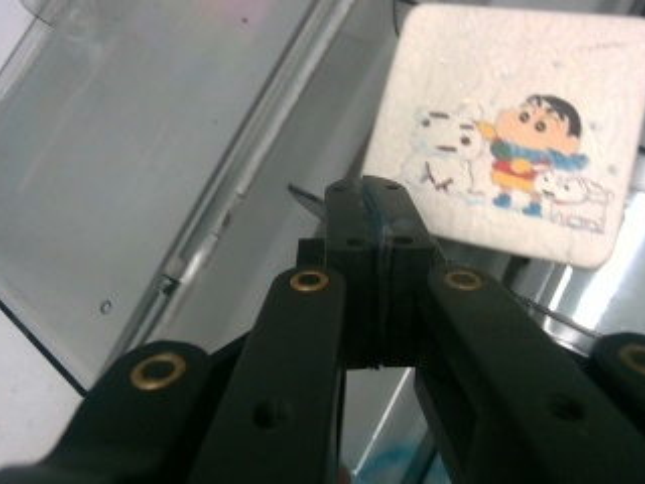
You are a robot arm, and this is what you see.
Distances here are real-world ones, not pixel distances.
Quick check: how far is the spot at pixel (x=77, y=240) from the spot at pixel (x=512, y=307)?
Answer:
I'd say 13.9 cm.
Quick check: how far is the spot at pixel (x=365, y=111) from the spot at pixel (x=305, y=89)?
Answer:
I'd say 2.2 cm.
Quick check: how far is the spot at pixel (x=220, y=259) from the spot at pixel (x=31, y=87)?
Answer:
I'd say 10.0 cm.
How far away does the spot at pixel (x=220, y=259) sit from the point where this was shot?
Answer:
Approximately 13.8 cm.
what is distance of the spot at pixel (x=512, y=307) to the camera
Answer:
The spot at pixel (x=512, y=307) sits about 6.6 cm away.
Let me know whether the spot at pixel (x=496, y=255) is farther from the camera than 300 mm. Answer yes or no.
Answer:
No.
